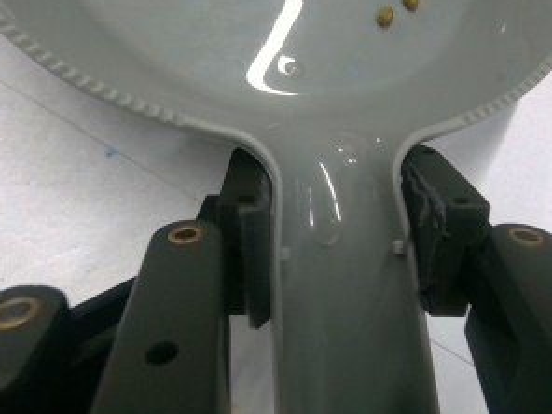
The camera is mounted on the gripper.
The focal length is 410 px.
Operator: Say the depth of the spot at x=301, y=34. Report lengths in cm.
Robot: 11.4 cm
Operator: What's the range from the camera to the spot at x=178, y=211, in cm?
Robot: 11.1 cm
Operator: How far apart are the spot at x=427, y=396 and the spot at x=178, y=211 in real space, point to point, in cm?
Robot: 7.5 cm
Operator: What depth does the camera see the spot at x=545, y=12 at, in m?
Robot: 0.109 m
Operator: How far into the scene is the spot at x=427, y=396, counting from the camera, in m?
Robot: 0.075 m
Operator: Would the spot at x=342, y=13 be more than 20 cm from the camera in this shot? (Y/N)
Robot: N
